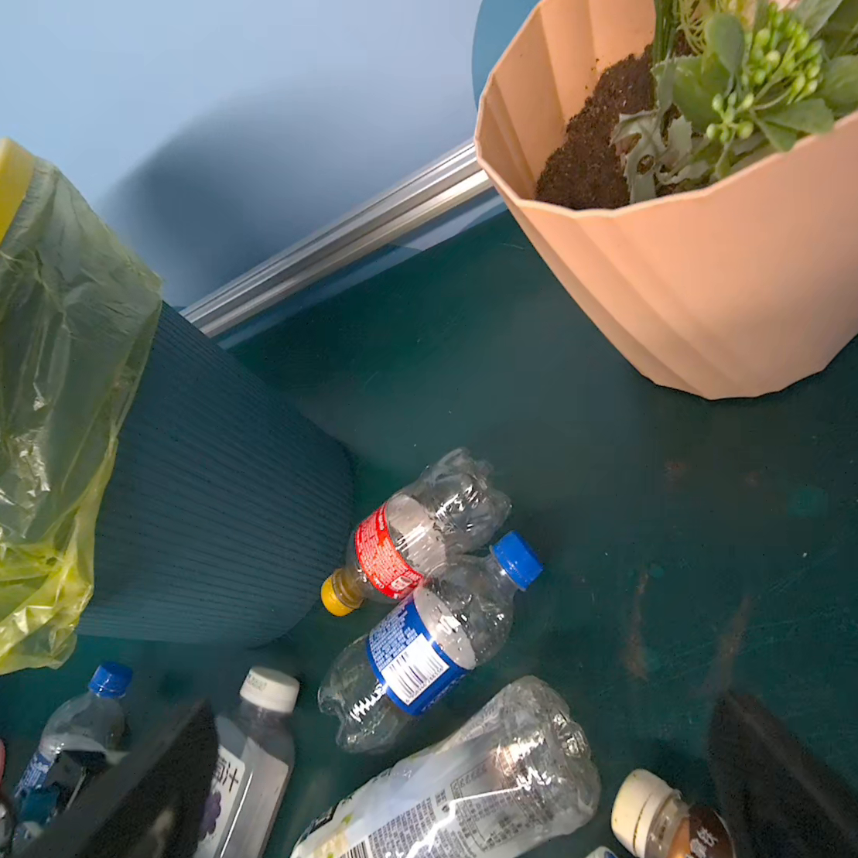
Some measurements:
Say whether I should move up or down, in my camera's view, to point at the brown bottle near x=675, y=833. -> down
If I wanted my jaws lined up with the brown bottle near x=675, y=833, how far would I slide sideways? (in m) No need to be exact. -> right: 0.10 m
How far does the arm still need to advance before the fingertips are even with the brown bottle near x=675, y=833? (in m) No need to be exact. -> ~0.06 m
